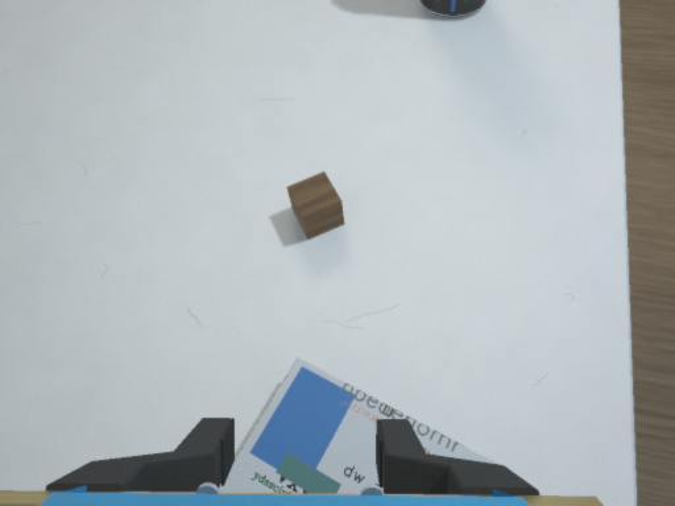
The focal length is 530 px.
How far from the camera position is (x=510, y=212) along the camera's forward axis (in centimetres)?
31.5

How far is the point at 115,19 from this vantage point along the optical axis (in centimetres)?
44.0

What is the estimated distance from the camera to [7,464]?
0.863 feet

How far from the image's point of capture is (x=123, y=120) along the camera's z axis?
0.379 metres

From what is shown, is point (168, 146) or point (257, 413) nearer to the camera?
point (257, 413)

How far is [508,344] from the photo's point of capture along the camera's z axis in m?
0.275

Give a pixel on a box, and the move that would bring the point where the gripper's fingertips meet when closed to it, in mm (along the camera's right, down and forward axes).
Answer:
[322, 439], offset (3, 27, 76)

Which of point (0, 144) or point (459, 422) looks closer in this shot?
point (459, 422)

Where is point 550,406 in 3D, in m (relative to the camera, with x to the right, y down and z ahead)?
(0.104, 0.075, 0.257)

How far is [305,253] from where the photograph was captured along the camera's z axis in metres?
0.312

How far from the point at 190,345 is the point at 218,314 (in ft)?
0.074

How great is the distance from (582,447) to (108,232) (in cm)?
28.9

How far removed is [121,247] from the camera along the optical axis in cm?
32.4

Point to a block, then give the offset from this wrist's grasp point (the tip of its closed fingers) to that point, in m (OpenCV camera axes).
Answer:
(317, 204), offset (-0.002, -0.084, 0.139)

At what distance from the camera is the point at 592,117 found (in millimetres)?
347

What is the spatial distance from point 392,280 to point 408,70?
171mm

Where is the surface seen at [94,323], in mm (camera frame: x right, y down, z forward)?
(-137, 40, 299)

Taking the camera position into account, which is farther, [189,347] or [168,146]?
[168,146]

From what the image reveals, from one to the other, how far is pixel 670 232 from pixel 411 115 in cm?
86.8
